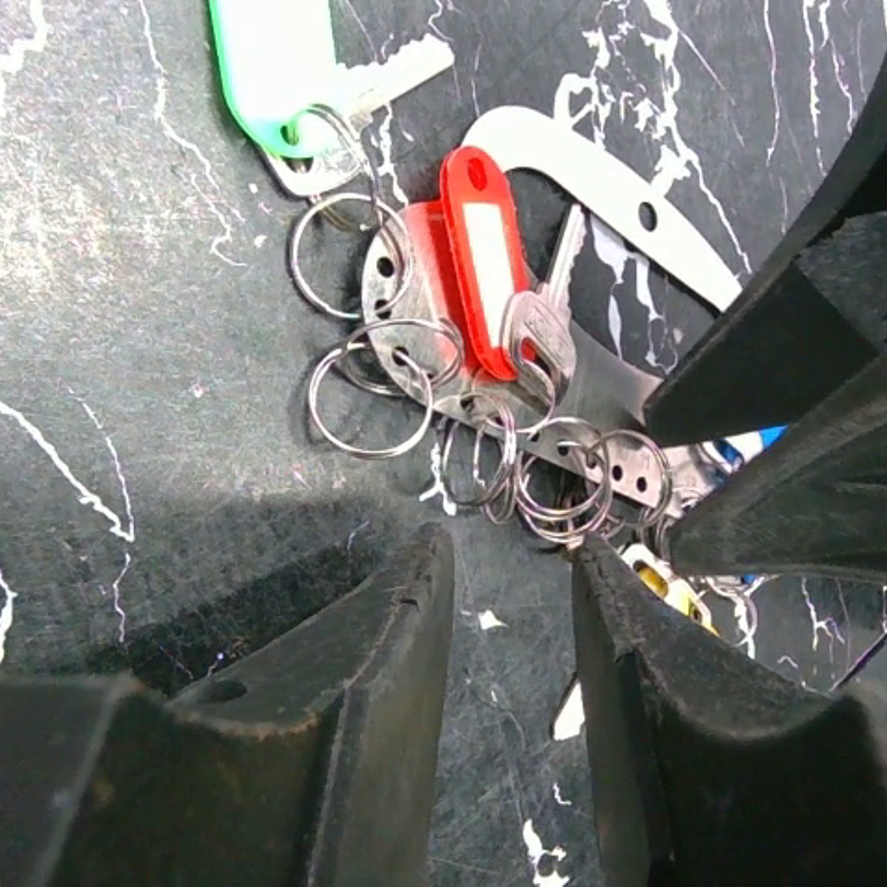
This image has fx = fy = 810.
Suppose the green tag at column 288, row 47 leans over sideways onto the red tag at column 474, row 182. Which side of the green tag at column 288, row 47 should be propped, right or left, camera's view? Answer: right
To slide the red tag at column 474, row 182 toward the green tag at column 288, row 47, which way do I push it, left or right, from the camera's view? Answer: left
